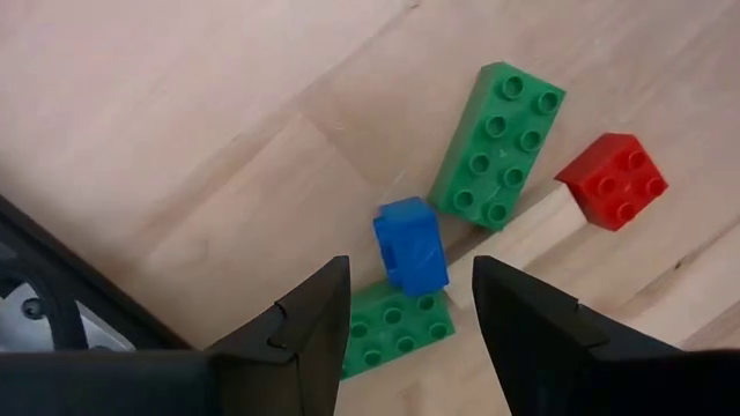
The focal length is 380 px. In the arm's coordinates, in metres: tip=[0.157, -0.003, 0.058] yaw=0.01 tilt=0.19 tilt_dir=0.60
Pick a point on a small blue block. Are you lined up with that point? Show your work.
Small blue block: pixel (412, 245)
Spot straight below the gripper: (383, 235)
Error right in the image ~ 0.011 m
Error up in the image ~ -0.004 m
Image right, in the arm's axes = (cos(yaw), sin(yaw)) = (cos(0.01), sin(0.01)) = (1.000, 0.010)
Image up, in the arm's axes = (-sin(yaw), cos(yaw)) = (-0.010, 1.000)
Move = error right * image right + error up * image up = 0.011 * (1.000, 0.010) + (-0.004) * (-0.010, 1.000) = (0.011, -0.004) m
Goal = tip + move = (0.157, -0.003) + (0.011, -0.004) = (0.168, -0.007) m
Distance to move = sqrt(0.011**2 + (-0.004)**2) = 0.012 m
Lined up (within 0.02 m)? 0.012 < 0.02, so yes
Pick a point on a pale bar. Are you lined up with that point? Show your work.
Pale bar: pixel (526, 231)
Spot straight below the gripper: (383, 235)
Error right in the image ~ 0.068 m
Error up in the image ~ -0.006 m
Image right, in the arm's axes = (cos(yaw), sin(yaw)) = (cos(0.01), sin(0.01)) = (1.000, 0.010)
Image up, in the arm's axes = (-sin(yaw), cos(yaw)) = (-0.010, 1.000)
Move = error right * image right + error up * image up = 0.068 * (1.000, 0.010) + (-0.006) * (-0.010, 1.000) = (0.068, -0.005) m
Goal = tip + move = (0.157, -0.003) + (0.068, -0.005) = (0.225, -0.008) m
Distance to move = sqrt(0.068**2 + (-0.005)**2) = 0.068 m
Lined up (within 0.02 m)? 0.068 >= 0.02, so no
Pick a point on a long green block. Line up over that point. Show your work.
Long green block: pixel (498, 146)
Spot straight below the gripper: (383, 235)
Error right in the image ~ 0.049 m
Error up in the image ~ 0.034 m
Image right, in the arm's axes = (cos(yaw), sin(yaw)) = (cos(0.01), sin(0.01)) = (1.000, 0.010)
Image up, in the arm's axes = (-sin(yaw), cos(yaw)) = (-0.010, 1.000)
Move = error right * image right + error up * image up = 0.049 * (1.000, 0.010) + 0.034 * (-0.010, 1.000) = (0.049, 0.034) m
Goal = tip + move = (0.157, -0.003) + (0.049, 0.034) = (0.206, 0.031) m
Distance to move = sqrt(0.049**2 + 0.034**2) = 0.060 m
Lined up to begin with (within 0.02 m)? 0.060 >= 0.02, so no
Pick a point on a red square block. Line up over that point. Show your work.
Red square block: pixel (612, 179)
Spot straight below the gripper: (383, 235)
Error right in the image ~ 0.102 m
Error up in the image ~ 0.018 m
Image right, in the arm's axes = (cos(yaw), sin(yaw)) = (cos(0.01), sin(0.01)) = (1.000, 0.010)
Image up, in the arm's axes = (-sin(yaw), cos(yaw)) = (-0.010, 1.000)
Move = error right * image right + error up * image up = 0.102 * (1.000, 0.010) + 0.018 * (-0.010, 1.000) = (0.102, 0.019) m
Goal = tip + move = (0.157, -0.003) + (0.102, 0.019) = (0.259, 0.016) m
Distance to move = sqrt(0.102**2 + 0.019**2) = 0.104 m
Lined up to begin with (within 0.02 m)? 0.104 >= 0.02, so no
